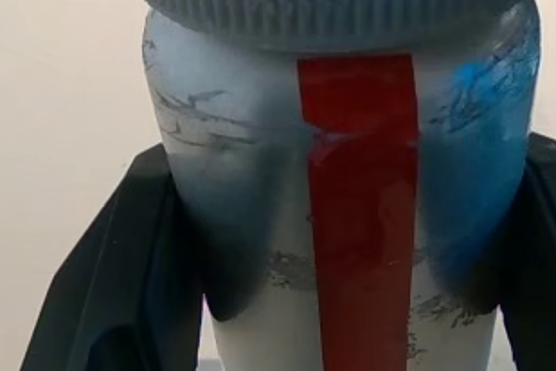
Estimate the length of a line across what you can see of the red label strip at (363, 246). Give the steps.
Physical size ≈ 1.4 cm
Edge pixels: (316, 250), (413, 242)
Size in the image = √((413 - 316)² + (250 - 242)²) = 97 px
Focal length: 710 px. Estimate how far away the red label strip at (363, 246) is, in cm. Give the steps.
Depth = focal length · physical size / size in the image = 710 · 1.4 / 97 = 10.2 cm
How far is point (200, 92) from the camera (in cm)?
9.4
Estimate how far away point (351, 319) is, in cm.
10.9
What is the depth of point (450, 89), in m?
0.09
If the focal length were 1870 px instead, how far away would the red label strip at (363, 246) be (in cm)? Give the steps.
Depth = focal length · physical size / size in the image = 1870 · 1.4 / 97 = 27.0 cm
